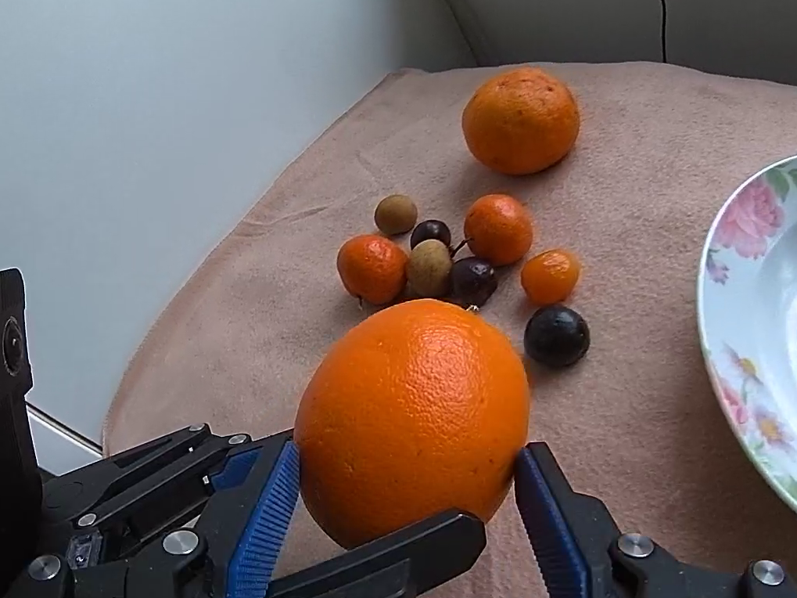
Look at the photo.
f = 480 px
closest to cam between the big orange near (414, 414) and the small fruit near (370, 262)?
big orange
I'm about to grab the small fruit near (370, 262). How wide is it in millimeters? Just the number.
39
